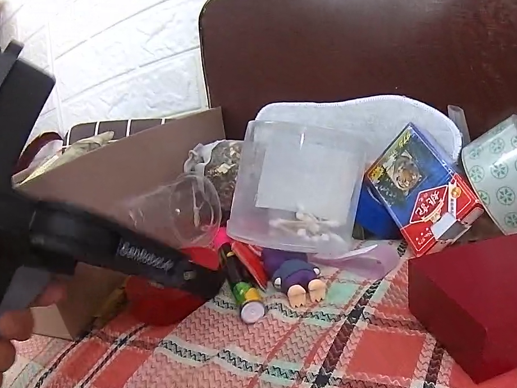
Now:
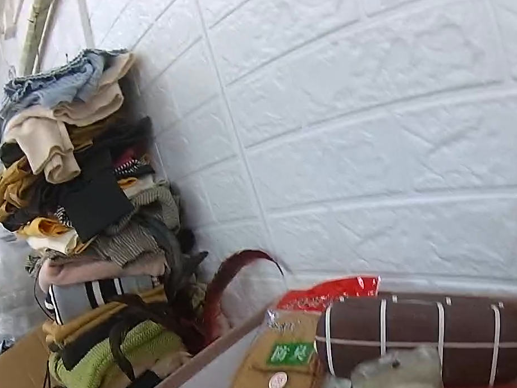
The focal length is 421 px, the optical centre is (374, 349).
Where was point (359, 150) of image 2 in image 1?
[114, 47]
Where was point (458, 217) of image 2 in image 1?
[159, 77]
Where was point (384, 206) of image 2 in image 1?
[123, 80]
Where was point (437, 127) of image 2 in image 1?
[152, 25]
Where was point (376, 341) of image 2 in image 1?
hidden
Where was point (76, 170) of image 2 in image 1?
out of view
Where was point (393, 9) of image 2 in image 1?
out of view
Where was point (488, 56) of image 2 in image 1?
out of view
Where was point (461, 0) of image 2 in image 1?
out of view
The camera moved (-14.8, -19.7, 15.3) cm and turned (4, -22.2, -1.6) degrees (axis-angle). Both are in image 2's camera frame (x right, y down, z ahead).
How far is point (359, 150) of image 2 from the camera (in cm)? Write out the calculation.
Match in image 1: (114, 47)
Lens distortion: too large to triangulate
Estimated depth: about 32.6 cm
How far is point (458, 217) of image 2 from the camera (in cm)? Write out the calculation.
Match in image 1: (159, 77)
Lens distortion: too large to triangulate
Estimated depth: about 31.0 cm
